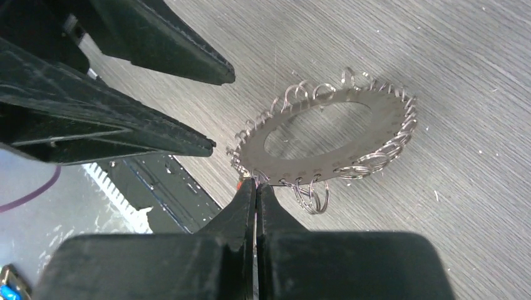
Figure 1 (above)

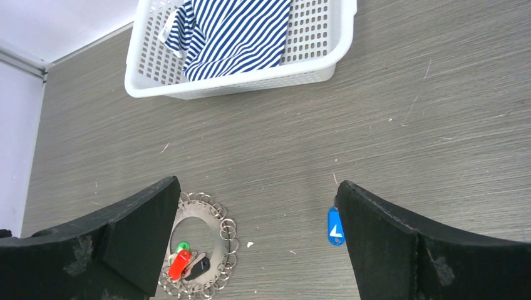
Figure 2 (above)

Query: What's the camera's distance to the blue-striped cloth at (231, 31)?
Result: ~43.9 cm
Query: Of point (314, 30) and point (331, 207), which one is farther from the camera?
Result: point (314, 30)
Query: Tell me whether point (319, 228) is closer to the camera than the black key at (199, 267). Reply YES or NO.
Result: YES
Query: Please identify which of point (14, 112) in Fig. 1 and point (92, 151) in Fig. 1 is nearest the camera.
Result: point (14, 112) in Fig. 1
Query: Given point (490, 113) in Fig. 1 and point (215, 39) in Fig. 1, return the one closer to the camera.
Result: point (490, 113) in Fig. 1
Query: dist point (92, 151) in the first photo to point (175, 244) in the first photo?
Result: ~12.0 cm
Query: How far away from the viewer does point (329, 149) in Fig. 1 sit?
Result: ~27.5 cm
